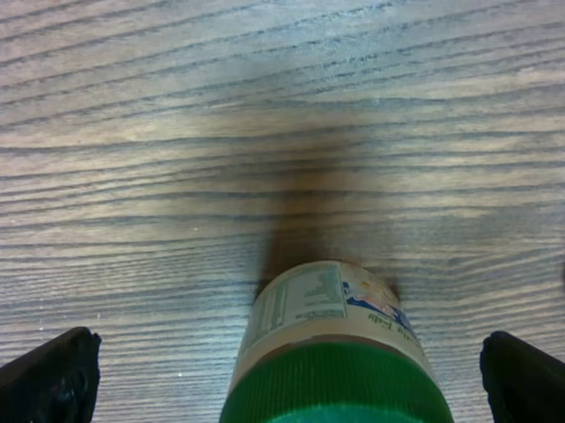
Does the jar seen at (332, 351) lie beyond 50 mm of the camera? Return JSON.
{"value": true}
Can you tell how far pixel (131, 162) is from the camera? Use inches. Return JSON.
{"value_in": 6}
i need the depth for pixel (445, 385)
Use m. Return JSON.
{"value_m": 0.17}
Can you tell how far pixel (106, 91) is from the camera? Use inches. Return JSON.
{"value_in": 6}
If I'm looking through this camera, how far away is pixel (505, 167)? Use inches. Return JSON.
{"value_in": 6}
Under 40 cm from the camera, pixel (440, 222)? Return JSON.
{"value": true}
